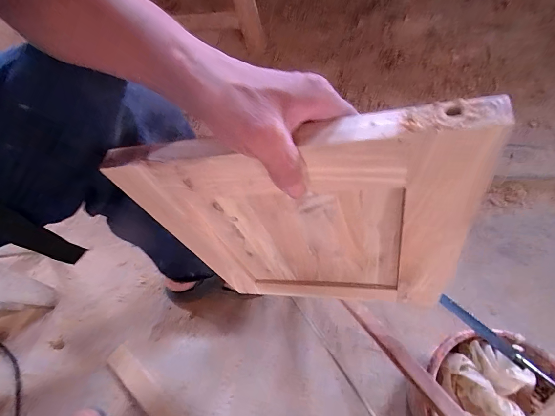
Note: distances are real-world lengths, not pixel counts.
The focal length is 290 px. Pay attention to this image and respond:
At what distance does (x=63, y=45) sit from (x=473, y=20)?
137.5 centimetres

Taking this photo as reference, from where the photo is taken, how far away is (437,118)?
0.181 metres

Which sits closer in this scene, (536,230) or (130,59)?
(130,59)

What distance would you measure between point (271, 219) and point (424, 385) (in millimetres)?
342

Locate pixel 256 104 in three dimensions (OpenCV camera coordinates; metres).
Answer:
(-0.014, -0.067, 0.184)

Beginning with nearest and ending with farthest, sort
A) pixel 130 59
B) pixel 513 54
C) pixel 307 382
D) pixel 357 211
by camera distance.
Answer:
pixel 130 59
pixel 357 211
pixel 307 382
pixel 513 54

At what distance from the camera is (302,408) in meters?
0.566

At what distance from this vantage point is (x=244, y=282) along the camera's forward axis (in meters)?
0.477

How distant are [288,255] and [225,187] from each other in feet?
0.518

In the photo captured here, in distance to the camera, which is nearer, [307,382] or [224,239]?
[224,239]

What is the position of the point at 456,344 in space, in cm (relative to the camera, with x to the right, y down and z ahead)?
(28.5, 21.9, 45.5)

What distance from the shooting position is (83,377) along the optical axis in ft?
1.975

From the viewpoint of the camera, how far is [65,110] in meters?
0.275

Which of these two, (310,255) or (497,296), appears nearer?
(310,255)

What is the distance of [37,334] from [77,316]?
85 millimetres

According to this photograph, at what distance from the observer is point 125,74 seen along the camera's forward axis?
227 mm

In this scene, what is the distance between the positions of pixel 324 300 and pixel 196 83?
54.7 cm

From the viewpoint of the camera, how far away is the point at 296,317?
2.062 ft

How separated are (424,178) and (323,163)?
7.6cm

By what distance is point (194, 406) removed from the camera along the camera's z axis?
576mm

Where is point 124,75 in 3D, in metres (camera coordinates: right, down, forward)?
(-0.123, -0.106, 0.229)

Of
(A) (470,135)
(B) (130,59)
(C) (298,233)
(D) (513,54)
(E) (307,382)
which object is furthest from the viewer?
(D) (513,54)

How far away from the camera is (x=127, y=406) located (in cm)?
58.2
